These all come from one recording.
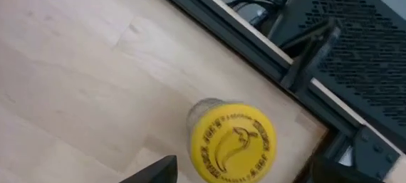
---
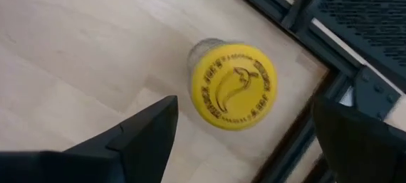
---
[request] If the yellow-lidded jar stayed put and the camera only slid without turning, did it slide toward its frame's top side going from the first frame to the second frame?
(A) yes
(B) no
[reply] (B)
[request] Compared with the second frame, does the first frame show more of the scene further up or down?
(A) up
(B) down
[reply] (A)
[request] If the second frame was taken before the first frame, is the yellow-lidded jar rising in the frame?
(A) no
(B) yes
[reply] (A)
